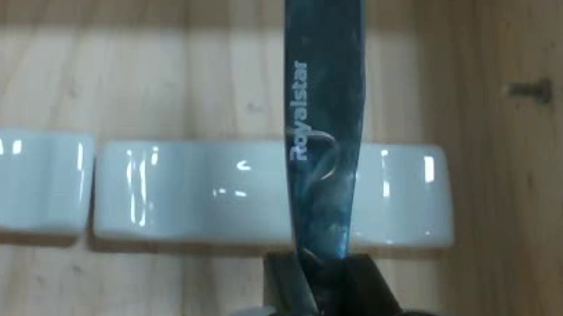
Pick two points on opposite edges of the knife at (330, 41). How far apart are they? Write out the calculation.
True span ≈ 1.7 cm
Opposite edges: (284, 41), (364, 41)
Span in pixels = 364 - 284 = 80 px
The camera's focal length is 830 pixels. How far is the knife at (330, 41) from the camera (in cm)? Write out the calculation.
Distance from the camera = focal length × true span / span in pixels = 830 × 1.7 / 80 = 17.6 cm
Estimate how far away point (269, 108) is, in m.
0.27
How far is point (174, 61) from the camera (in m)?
0.28
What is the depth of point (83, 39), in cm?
27.8
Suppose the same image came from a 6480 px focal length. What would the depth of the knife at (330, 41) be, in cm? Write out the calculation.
Distance from the camera = focal length × true span / span in pixels = 6480 × 1.7 / 80 = 137.7 cm
